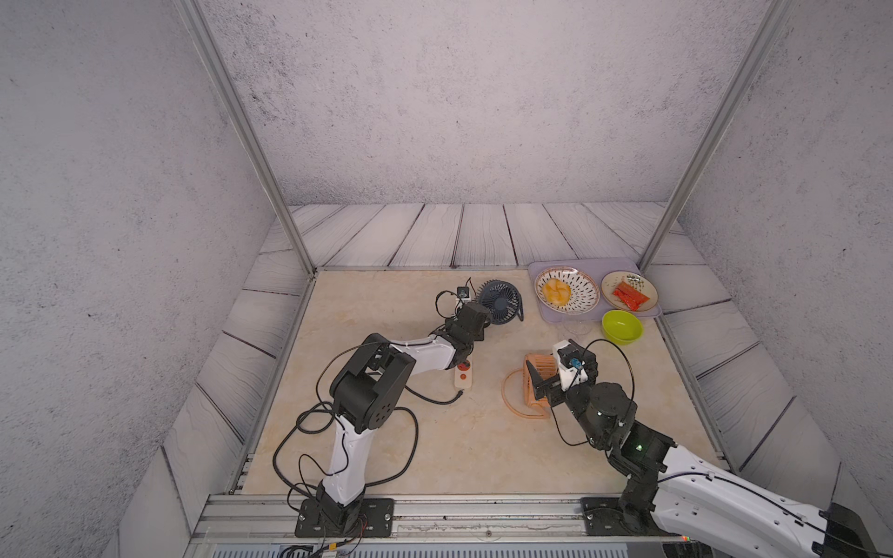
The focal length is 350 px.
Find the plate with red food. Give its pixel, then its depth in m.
(625, 290), 1.131 m
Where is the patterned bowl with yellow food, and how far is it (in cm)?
(568, 290), 113.2 cm
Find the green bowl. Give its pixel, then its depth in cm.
(619, 327), 104.0 cm
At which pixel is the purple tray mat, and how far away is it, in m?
(601, 308), 1.087 m
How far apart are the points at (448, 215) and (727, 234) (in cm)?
74.9
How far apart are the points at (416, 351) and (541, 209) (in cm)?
68.4
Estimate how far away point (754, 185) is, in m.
0.80
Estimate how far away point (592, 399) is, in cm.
56.4
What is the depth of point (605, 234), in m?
1.17
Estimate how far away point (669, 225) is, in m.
1.10
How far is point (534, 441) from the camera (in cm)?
85.4
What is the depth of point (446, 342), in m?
0.74
